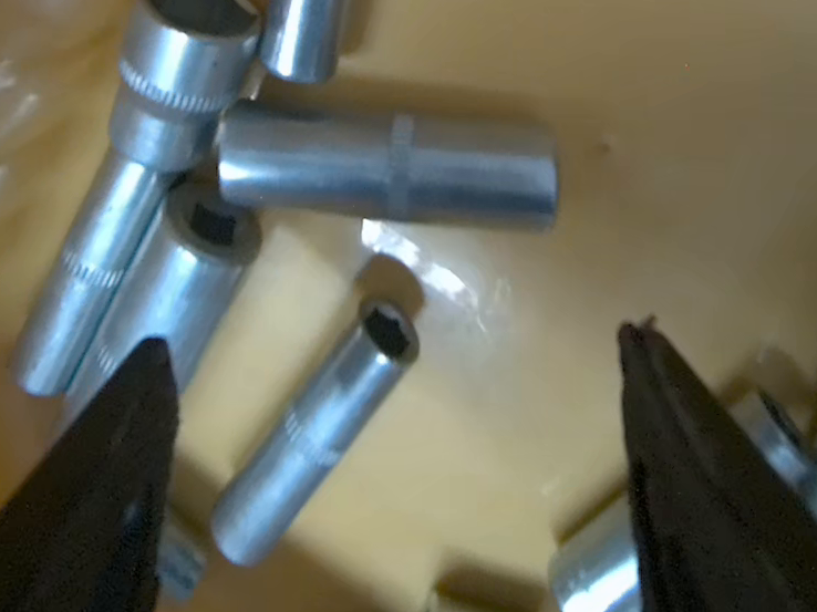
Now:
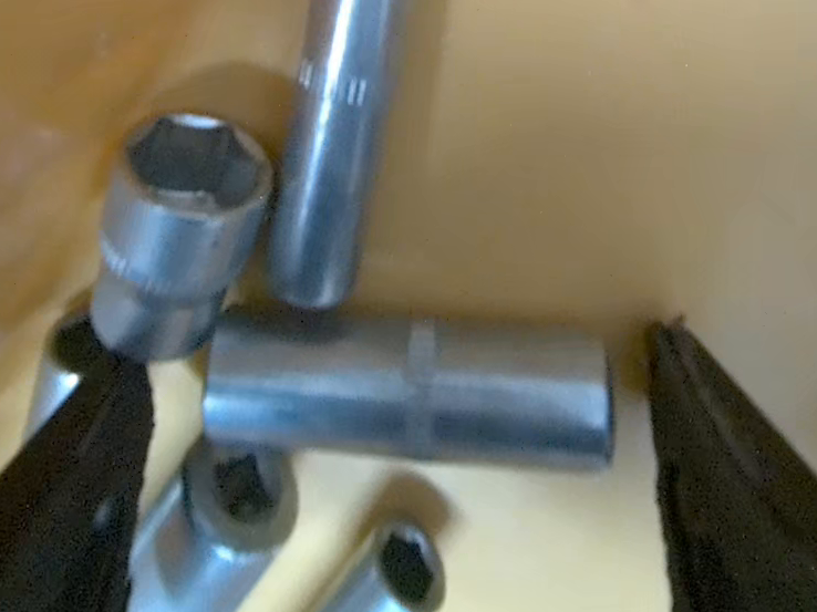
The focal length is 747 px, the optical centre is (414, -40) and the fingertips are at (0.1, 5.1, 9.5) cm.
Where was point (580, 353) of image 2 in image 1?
[535, 137]
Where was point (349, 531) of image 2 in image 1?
[344, 310]
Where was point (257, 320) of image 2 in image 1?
[260, 106]
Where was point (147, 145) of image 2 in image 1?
out of view
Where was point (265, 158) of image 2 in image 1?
[255, 10]
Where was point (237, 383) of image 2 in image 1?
[244, 153]
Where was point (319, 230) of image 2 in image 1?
[312, 15]
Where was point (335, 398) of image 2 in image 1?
[328, 165]
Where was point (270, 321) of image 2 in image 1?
[272, 106]
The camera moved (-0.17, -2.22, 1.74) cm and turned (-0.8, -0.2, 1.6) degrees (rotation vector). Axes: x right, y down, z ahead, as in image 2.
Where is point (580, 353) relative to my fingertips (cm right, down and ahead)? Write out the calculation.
Same point in image 1: (535, 137)
Lens distortion: small
With the camera's turn undone = (535, 137) rotated by (0.8, 0.2, -1.6) degrees = (542, 123)
Parallax in y = 123 - 353 = -230 px
Pixels from centre = 123 - (-40) = 163 px
Depth = (focal length * move down - pixels from centre * move ahead) / parallax = (747 * (-2.22) - 163 * 1.74) / (-230) = (-1658.34 - 283.62) / (-230) = -1941.96 / (-230) = 8.4 cm
Right of the camera ~ 1.9 cm
Down from the camera ~ 4.1 cm
From the fingertips = (right, down, depth) - fingertips = (1.9, 4.1, 8.4) - (0.1, 5.1, 9.5) = (1.8, -1.0, -1.1) cm
Between the fingers? maybe
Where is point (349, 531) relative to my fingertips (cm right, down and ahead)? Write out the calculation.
Same point in image 1: (344, 310)
Lens distortion: small
With the camera's turn undone = (344, 310) rotated by (0.8, 0.2, -1.6) degrees = (357, 299)
Parallax in y = 299 - 531 = -232 px
Pixels from centre = 299 - (-40) = 339 px
Depth = (focal length * move down - pixels from centre * move ahead) / parallax = (747 * (-2.22) - 339 * 1.74) / (-232) = (-1658.34 - 589.86) / (-232) = -2248.2 / (-232) = 9.7 cm
Right of the camera ~ -0.8 cm
Down from the camera ~ 6.9 cm
From the fingertips = (right, down, depth) - fingertips = (-0.8, 6.9, 9.7) - (0.1, 5.1, 9.5) = (-0.9, 1.8, 0.2) cm
Between the fingers? maybe
